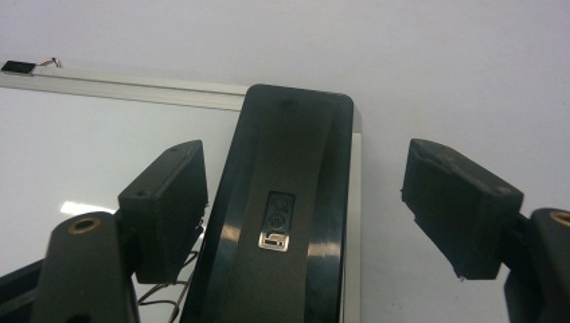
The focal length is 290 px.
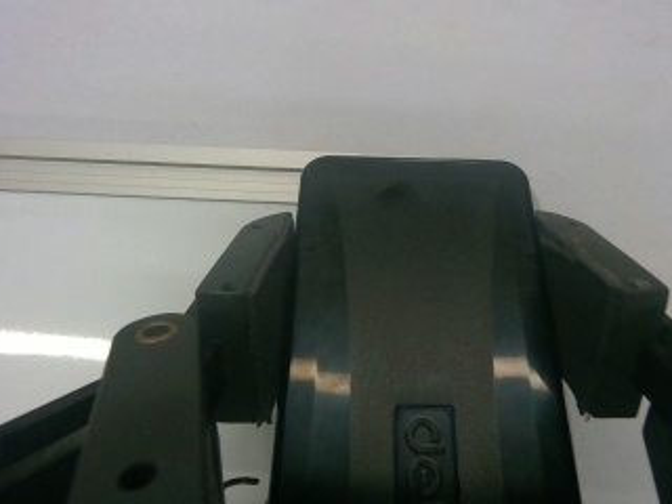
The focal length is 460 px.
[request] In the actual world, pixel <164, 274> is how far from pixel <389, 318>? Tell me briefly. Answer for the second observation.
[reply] I get 7.2 cm.
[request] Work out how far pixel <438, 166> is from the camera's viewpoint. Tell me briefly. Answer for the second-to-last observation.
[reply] Estimated at 8.3 cm.
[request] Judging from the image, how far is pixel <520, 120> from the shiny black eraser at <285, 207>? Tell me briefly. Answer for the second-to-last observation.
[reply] Straight line: 16.4 cm.
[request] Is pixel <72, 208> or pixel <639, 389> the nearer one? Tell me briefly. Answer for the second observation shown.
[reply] Pixel <639, 389> sits closer.
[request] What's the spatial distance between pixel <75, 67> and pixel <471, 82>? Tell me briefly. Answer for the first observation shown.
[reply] Somewhere around 26.1 cm.
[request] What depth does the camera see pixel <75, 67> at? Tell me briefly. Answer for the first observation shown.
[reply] It's 19.2 cm away.
